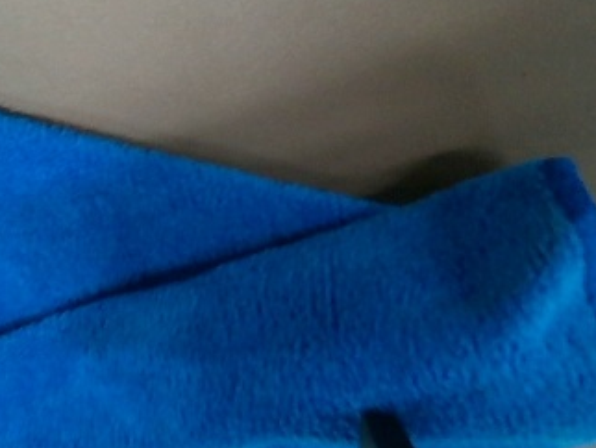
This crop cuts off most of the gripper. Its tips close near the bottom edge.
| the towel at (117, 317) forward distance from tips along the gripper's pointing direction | 2.7 cm |
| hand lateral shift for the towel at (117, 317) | Left by 1.1 cm |
